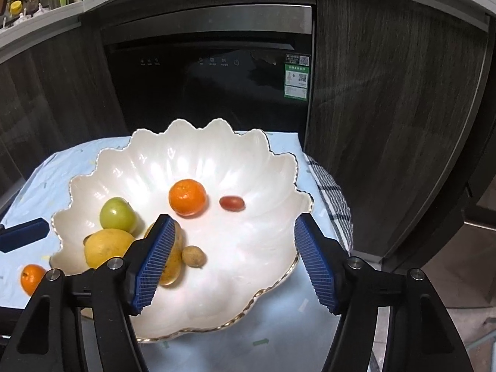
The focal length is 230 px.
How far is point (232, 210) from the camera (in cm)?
27.1
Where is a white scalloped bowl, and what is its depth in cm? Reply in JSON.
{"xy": [248, 247], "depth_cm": 22.9}
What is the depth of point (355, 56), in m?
0.311
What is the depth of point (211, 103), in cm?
51.4
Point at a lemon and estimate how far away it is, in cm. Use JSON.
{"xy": [107, 244], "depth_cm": 18.5}
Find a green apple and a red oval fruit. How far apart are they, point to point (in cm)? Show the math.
Green apple: at (118, 215), depth ≈ 22.5 cm
Red oval fruit: at (231, 203), depth ≈ 26.9 cm
Gap in the image plane ≈ 12.5 cm
Depth gap = 26.9 - 22.5 = 4.4 cm
Total distance = √(gap in the image plane² + depth gap²) = √(12.5² + 4.4²) = 13.3 cm
